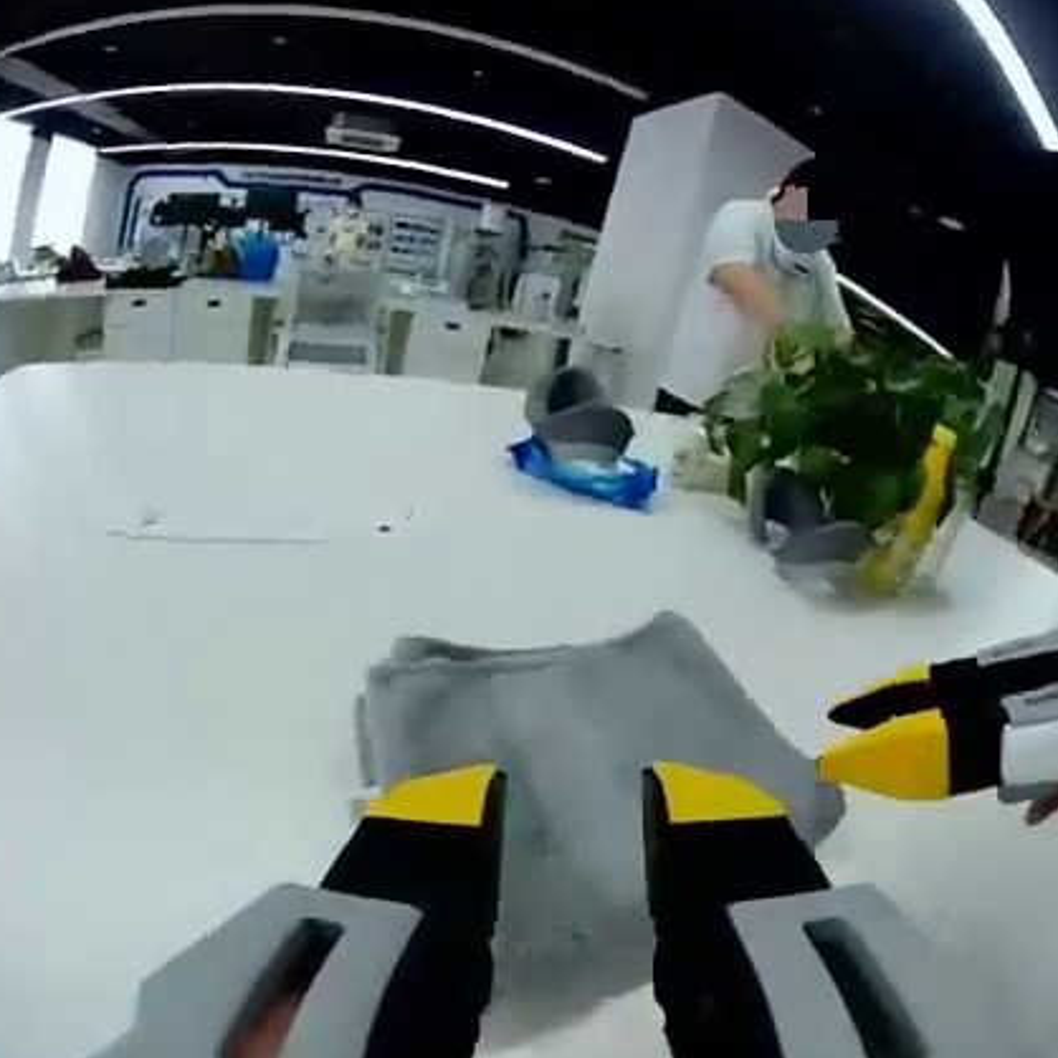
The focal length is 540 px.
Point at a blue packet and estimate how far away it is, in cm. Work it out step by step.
Location: (626, 484)
Edge pixels: (512, 459), (656, 488)
Apparent size = √((656 − 512)² + (488 − 459)²) = 147 px
Real size ≈ 17.1 cm
Distance = focal length × real size ÷ apparent size = 540 × 17.1 ÷ 147 = 62.8 cm
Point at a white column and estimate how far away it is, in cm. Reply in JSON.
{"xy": [704, 150], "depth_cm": 268.2}
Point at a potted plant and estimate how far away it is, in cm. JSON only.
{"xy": [884, 426], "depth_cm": 53.1}
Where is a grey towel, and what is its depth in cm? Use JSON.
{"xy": [580, 947], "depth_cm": 15.1}
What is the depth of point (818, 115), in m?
2.548
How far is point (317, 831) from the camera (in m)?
0.173
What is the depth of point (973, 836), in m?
0.241
